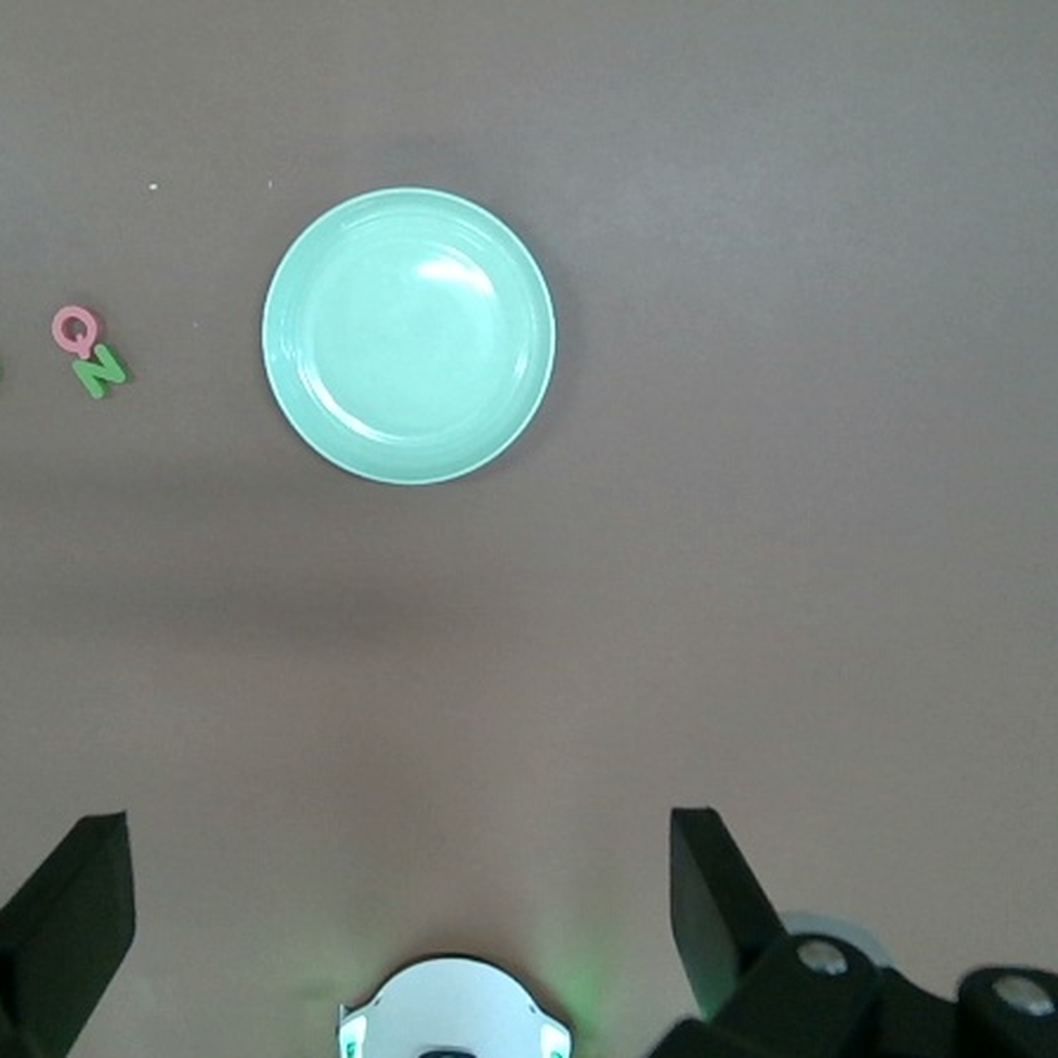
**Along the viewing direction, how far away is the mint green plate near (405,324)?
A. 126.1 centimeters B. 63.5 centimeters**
B

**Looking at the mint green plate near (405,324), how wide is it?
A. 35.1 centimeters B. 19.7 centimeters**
B

